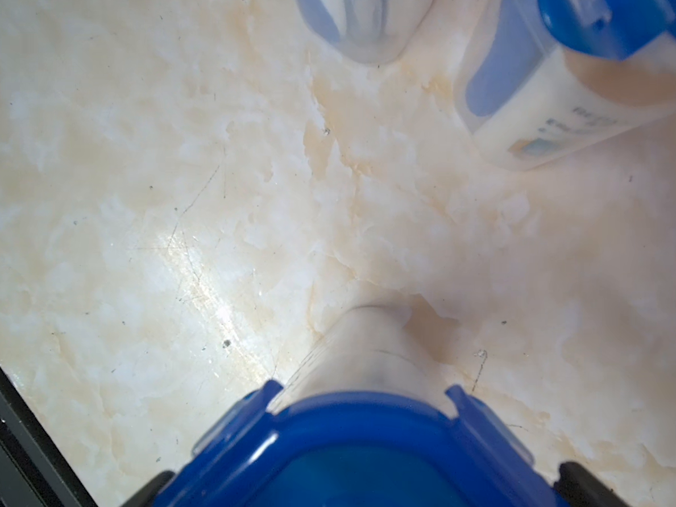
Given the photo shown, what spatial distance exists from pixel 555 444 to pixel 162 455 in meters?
0.228

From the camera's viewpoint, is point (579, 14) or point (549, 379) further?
point (549, 379)

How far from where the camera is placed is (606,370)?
7.92 inches

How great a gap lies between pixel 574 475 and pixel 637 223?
0.560ft

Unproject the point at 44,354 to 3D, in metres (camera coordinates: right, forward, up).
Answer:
(-0.168, 0.234, -0.056)

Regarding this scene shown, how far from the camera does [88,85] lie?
22.6 cm

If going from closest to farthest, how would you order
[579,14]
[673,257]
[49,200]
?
1. [579,14]
2. [673,257]
3. [49,200]

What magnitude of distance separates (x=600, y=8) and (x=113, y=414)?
275mm

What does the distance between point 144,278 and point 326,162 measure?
0.393 ft

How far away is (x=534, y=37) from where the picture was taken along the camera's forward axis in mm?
110

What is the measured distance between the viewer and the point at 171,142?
22.3cm

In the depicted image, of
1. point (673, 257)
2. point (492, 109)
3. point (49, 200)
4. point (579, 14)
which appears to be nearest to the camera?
point (579, 14)

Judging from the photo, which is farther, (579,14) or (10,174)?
(10,174)

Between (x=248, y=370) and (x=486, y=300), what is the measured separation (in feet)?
0.461

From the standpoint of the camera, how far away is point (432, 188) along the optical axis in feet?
0.685

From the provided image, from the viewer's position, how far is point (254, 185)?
0.717 feet

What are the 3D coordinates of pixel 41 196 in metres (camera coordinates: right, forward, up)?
(-0.165, 0.231, 0.028)

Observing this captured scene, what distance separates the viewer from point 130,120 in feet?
0.737

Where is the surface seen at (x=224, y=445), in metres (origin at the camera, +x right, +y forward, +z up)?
(-0.022, 0.074, -0.035)

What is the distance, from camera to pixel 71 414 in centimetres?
23.4

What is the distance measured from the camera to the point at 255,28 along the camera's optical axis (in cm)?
21.6

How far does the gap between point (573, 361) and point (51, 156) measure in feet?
1.024
